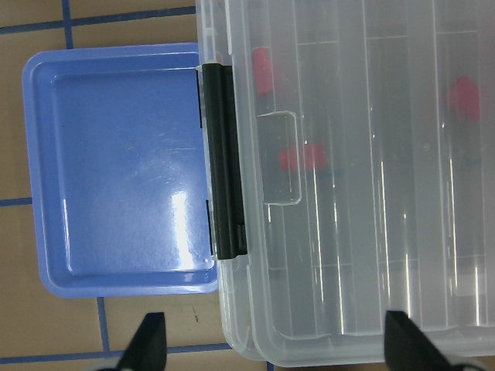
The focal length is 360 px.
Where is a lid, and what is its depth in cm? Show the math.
Location: (116, 137)
Edges: (108, 48), (129, 294)
Size in pixels = √((129 − 108)² + (294 − 48)²) = 247 px
True size ≈ 33.5 cm
Depth = focal length × true size ÷ size in pixels = 360 × 33.5 ÷ 247 = 48.8 cm
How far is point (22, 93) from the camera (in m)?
0.51
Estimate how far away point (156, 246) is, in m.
0.51
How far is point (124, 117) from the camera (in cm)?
50.1
